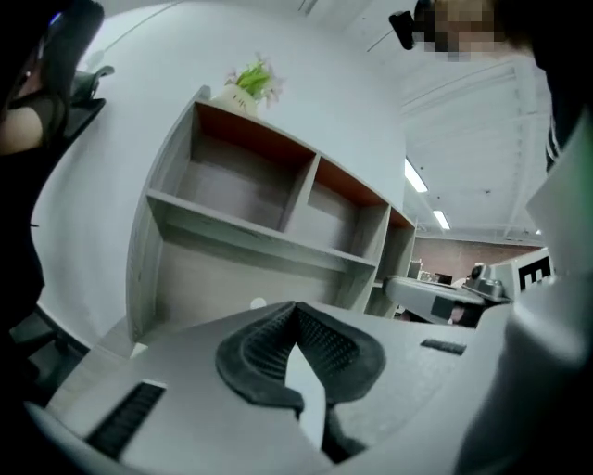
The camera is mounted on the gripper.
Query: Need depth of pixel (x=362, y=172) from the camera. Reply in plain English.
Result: The camera is separated from pixel (x=362, y=172) by 21.2 inches.
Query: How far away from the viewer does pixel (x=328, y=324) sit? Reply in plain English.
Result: Measured from the camera, pixel (x=328, y=324) is 2.8 inches away.
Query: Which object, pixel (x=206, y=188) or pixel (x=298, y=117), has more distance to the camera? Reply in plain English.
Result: Seen from the camera, of pixel (x=206, y=188) and pixel (x=298, y=117) the further one is pixel (x=298, y=117).
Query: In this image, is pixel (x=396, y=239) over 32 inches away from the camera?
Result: No.
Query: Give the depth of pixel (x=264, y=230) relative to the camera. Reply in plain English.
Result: The depth of pixel (x=264, y=230) is 10.5 inches.
